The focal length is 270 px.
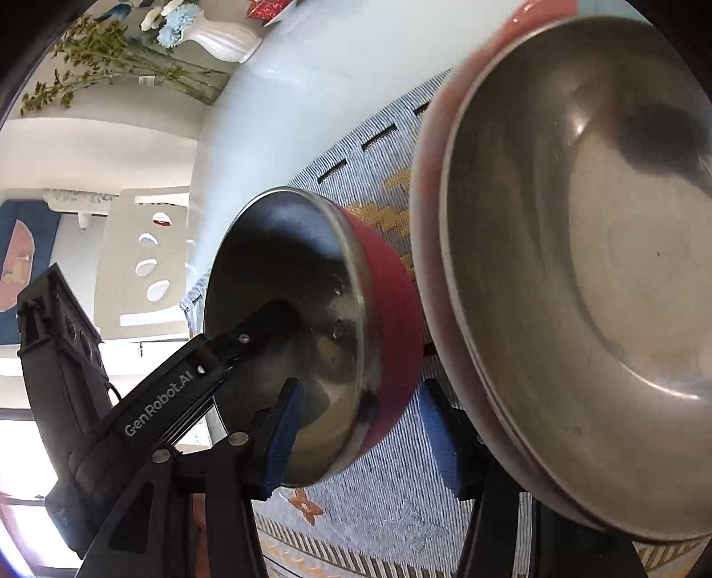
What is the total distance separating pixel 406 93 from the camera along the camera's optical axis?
0.123m

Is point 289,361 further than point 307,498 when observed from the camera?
No

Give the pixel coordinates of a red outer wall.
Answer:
[395,326]

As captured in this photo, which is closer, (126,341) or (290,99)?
(290,99)

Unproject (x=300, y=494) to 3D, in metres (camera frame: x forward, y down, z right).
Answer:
(0.174, 0.138, -0.044)

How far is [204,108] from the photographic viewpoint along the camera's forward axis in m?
0.436

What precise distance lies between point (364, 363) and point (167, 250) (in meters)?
0.556

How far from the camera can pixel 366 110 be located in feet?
0.466

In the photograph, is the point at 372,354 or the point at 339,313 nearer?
the point at 372,354

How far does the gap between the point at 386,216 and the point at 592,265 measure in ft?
0.324

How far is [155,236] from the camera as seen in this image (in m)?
0.439

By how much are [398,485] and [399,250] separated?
121mm

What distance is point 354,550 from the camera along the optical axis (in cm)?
14.1

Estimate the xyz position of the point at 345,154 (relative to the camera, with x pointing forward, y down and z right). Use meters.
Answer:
(0.151, -0.101, -0.008)

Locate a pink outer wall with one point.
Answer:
[433, 215]

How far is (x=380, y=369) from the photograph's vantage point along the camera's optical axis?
7.9 cm

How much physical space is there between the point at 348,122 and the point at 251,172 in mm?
128

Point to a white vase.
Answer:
(222, 38)

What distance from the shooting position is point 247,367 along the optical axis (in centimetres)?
13.5

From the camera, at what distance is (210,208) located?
298 mm
